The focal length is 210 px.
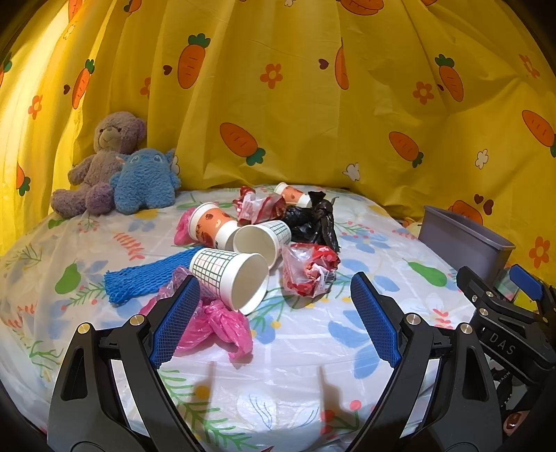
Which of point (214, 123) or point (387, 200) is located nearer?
point (214, 123)

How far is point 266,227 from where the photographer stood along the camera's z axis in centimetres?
28.4

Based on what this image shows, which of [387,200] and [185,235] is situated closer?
[185,235]

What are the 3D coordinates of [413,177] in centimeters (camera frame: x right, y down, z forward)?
(50.5, -16.2, 64.6)

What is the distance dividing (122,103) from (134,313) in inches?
26.59

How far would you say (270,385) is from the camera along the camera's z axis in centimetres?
14.2

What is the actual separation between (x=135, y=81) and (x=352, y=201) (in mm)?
778

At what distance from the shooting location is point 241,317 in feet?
0.560

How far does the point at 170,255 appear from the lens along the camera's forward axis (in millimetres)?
311

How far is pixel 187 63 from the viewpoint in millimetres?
436

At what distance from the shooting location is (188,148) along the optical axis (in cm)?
50.2

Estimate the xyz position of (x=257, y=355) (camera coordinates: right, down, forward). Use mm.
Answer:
(-17, 127, 171)

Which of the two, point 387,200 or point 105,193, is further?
point 387,200

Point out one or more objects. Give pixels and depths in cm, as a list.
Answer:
- table (313, 347): 18.2 cm
- black bag (315, 219): 35.9 cm
- red wrapper (309, 273): 24.2 cm
- checked paper cup (231, 280): 19.5 cm
- orange cup (209, 226): 30.8 cm
- pink plastic bag (215, 325): 16.5 cm

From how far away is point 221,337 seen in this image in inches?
6.47

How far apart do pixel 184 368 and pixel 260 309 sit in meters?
0.110

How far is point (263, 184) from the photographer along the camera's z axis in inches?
25.67

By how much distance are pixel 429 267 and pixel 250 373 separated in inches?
13.62
